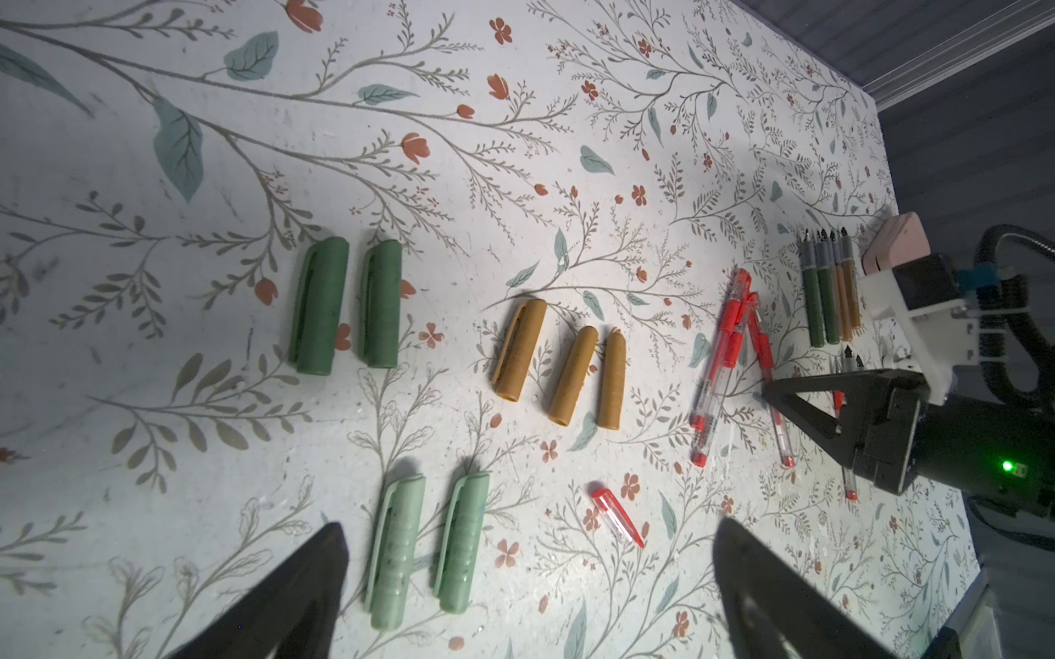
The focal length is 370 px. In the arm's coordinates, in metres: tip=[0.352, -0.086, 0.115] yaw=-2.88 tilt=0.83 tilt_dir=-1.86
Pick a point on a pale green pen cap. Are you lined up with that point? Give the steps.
Pale green pen cap: at (459, 545)
Spot straight below the gripper: (429, 483)
Error right in the picture: about 0.016 m
Error up in the picture: about -0.027 m
Picture right, in the arm's axes = (cos(yaw), sin(yaw)) = (cos(-2.88), sin(-2.88)) = (-0.966, -0.259)
Picture up, in the arm's axes = (-sin(yaw), cos(yaw)) = (0.259, -0.966)
Move = error right * picture right + error up * picture up = 0.016 * (-0.966, -0.259) + (-0.027) * (0.259, -0.966) = (-0.022, 0.022) m
New position = tip + move = (0.352, -0.086) + (-0.022, 0.022) = (0.330, -0.064) m
Distance to move = sqrt((-0.022)^2 + 0.022^2) = 0.031 m
Lined up (within 0.02 m)? 0.031 >= 0.02, so no
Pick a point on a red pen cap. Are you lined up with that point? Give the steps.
Red pen cap: at (606, 502)
Spot straight below the gripper: (429, 483)
Error right in the picture: about 0.111 m
Error up in the picture: about -0.019 m
Picture right, in the arm's axes = (cos(yaw), sin(yaw)) = (cos(-2.88), sin(-2.88)) = (-0.966, -0.259)
Picture up, in the arm's axes = (-sin(yaw), cos(yaw)) = (0.259, -0.966)
Move = error right * picture right + error up * picture up = 0.111 * (-0.966, -0.259) + (-0.019) * (0.259, -0.966) = (-0.112, -0.010) m
New position = tip + move = (0.352, -0.086) + (-0.112, -0.010) = (0.240, -0.096) m
Distance to move = sqrt((-0.112)^2 + (-0.010)^2) = 0.112 m
Lined up (within 0.02 m)? 0.112 >= 0.02, so no
